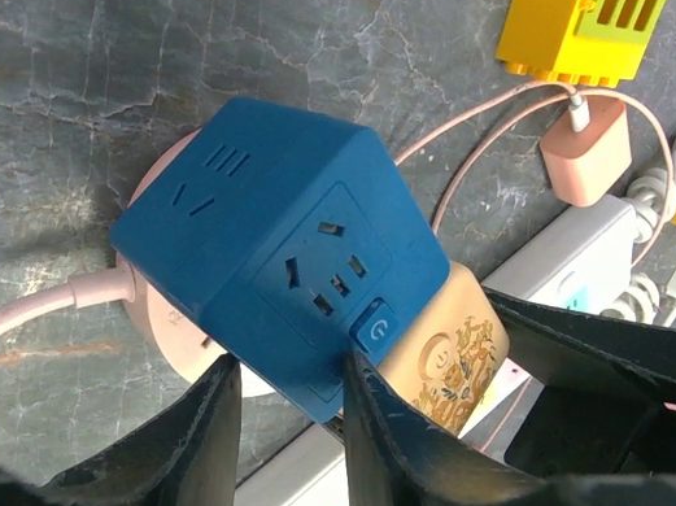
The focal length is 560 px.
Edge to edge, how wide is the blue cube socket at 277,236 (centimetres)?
About 7.5 cm.

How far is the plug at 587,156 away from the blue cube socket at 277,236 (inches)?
Somewhere around 9.1 in.

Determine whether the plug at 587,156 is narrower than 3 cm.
no

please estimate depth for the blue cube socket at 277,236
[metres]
Close to 0.120 m.

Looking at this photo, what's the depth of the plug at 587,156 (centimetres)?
Close to 28.4 cm.

